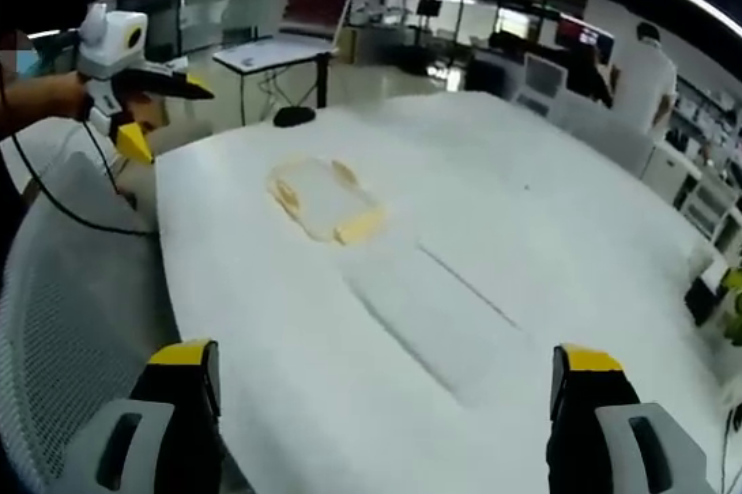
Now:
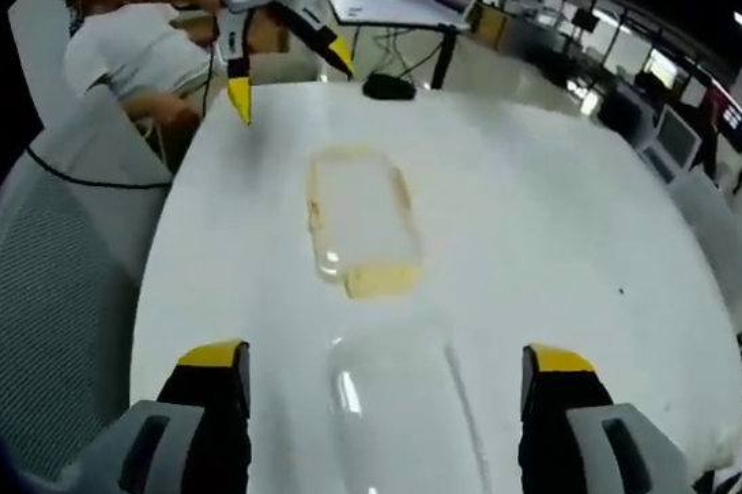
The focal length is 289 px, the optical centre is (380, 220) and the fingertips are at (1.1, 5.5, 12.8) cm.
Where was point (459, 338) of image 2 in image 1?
[431, 244]
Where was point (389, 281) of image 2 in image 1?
[367, 226]
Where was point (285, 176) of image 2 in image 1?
[249, 194]
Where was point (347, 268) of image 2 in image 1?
[333, 228]
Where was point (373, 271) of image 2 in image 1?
[350, 224]
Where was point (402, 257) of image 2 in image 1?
[368, 212]
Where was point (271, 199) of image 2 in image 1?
[247, 209]
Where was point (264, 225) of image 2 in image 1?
[254, 226]
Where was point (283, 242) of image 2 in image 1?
[276, 231]
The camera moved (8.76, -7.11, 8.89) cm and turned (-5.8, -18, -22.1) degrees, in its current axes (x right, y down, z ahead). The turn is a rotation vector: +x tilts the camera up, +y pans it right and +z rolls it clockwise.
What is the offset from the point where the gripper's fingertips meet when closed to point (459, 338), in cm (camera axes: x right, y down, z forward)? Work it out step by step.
Match in image 1: (431, 244)
Lens distortion: too large to triangulate
Depth: about 23.8 cm
Right of the camera: about 7.1 cm
Down from the camera: about 10.6 cm
From the fingertips = (right, down, depth) - fingertips = (7.1, 10.6, 23.8) - (1.1, 5.5, 12.8) = (6.0, 5.1, 11.0) cm
Would the fingertips close on that exact spot? no
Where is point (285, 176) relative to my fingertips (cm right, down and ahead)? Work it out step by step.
Match in image 1: (249, 194)
Lens distortion: small
With the camera's turn undone = (249, 194) rotated by (5.8, 18, 22.1) degrees = (367, 140)
Disparity in x = 367 - 285 = 82 px
Pixels from centre = 367 - 380 = -13 px
Depth = (focal length * move right - pixels from centre * move ahead) / disparity = (289 * 8.76 - (-13) * 8.89) / 82 = (2531.64 - (-115.57)) / 82 = 2647.21 / 82 = 32.3 cm
Right of the camera: about -11.2 cm
Down from the camera: about -5.2 cm
From the fingertips = (right, down, depth) - fingertips = (-11.2, -5.2, 32.3) - (1.1, 5.5, 12.8) = (-12.3, -10.7, 19.5) cm
Would the fingertips close on that exact spot? no
